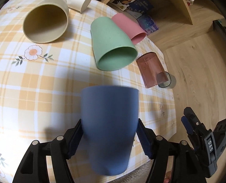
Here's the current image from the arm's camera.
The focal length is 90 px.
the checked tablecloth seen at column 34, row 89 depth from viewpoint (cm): 8.7
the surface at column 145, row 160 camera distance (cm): 18.8
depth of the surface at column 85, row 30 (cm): 16.6
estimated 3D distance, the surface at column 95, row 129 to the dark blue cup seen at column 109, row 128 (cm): 1.2
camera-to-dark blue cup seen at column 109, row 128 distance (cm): 7.2
